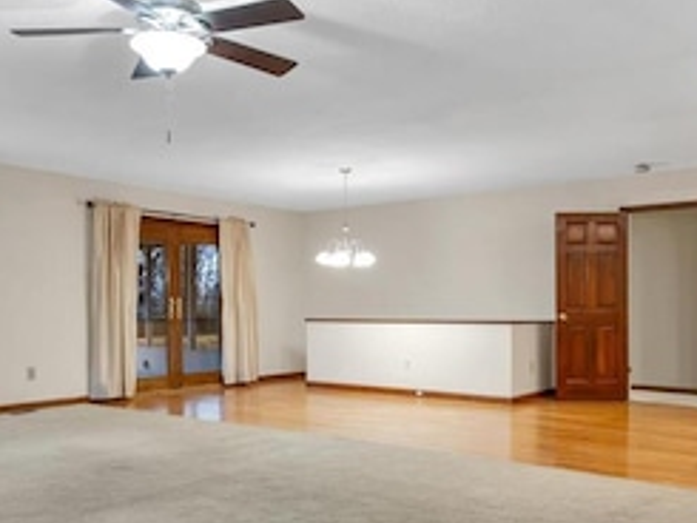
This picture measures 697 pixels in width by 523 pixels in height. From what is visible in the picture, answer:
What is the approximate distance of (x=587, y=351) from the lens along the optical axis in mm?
8977

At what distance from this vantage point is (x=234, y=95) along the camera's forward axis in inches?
209

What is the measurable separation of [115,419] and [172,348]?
259 cm

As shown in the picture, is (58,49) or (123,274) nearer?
(58,49)

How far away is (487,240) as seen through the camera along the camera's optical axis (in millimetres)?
9981

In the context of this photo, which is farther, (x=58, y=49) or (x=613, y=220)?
(x=613, y=220)

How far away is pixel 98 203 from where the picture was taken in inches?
332

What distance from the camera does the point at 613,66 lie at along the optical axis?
16.2 ft

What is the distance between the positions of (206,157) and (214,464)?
3.48 meters

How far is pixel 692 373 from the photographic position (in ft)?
31.1

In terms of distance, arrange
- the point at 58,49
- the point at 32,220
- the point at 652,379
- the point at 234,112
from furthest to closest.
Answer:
the point at 652,379 → the point at 32,220 → the point at 234,112 → the point at 58,49

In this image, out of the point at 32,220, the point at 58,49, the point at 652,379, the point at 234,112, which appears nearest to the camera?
the point at 58,49

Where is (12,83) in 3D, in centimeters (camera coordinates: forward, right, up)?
(486, -219, 114)

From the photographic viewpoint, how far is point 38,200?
7.88 metres

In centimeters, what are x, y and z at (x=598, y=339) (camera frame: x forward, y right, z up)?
(898, 277, -92)

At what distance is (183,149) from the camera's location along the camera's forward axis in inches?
275

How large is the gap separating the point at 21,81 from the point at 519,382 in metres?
6.04

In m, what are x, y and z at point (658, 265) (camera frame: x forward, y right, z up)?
(9.86, 3.73, -0.10)

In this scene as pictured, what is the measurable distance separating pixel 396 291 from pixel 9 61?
7.02 m

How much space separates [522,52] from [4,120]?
3829 millimetres

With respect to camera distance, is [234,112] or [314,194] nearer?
[234,112]

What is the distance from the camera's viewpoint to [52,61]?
4446mm

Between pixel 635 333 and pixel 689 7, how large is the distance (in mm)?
6550
